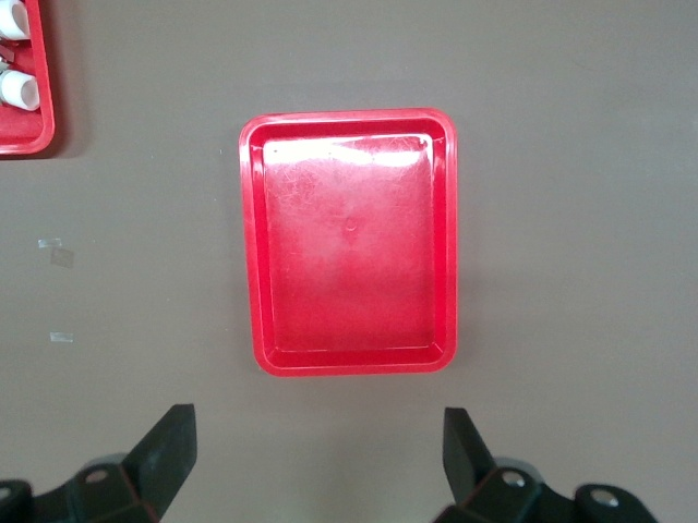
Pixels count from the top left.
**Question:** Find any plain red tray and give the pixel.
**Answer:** <253, 251>

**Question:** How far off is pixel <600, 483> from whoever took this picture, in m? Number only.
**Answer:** 0.605

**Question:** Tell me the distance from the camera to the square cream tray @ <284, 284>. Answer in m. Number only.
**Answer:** not in this picture

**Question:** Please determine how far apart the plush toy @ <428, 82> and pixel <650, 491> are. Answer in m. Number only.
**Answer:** no plush toy visible

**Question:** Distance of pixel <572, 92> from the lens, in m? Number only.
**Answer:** 0.527

